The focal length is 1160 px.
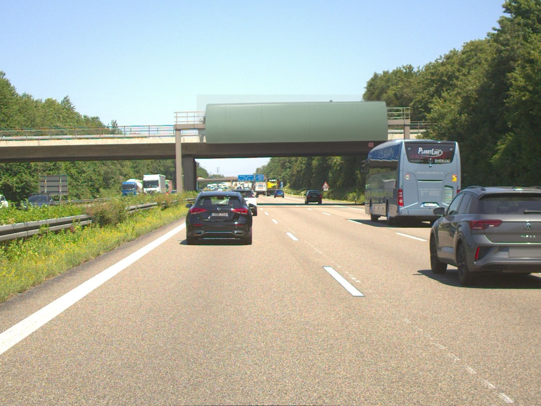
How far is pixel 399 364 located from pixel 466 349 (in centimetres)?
129

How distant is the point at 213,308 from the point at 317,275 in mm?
5587

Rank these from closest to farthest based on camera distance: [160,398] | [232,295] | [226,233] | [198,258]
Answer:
[160,398]
[232,295]
[198,258]
[226,233]

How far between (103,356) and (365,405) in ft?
10.4

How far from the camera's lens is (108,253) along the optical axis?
2585 centimetres

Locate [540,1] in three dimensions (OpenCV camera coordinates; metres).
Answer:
(17.94, -13.26, 77.12)

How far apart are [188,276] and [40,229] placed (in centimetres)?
751

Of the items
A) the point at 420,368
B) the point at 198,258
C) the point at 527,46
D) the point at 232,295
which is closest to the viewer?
the point at 420,368

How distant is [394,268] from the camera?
22.5 m

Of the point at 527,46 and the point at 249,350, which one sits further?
the point at 527,46

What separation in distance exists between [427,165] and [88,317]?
3225cm

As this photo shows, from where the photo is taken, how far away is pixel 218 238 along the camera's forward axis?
29.3 metres

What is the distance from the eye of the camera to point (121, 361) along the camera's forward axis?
10.2 m

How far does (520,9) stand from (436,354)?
7119cm

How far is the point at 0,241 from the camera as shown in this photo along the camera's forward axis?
2168 centimetres

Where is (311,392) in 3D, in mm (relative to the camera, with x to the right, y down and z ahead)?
(310, 1429, 8784)

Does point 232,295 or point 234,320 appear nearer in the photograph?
point 234,320

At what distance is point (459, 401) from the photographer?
8313 mm

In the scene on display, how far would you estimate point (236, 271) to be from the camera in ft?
68.8

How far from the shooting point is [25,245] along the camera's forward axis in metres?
22.6

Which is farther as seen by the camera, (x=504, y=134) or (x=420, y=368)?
(x=504, y=134)

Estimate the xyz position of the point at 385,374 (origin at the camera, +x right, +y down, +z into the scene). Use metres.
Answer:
(0.95, 1.40, 9.59)

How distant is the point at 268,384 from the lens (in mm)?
9088
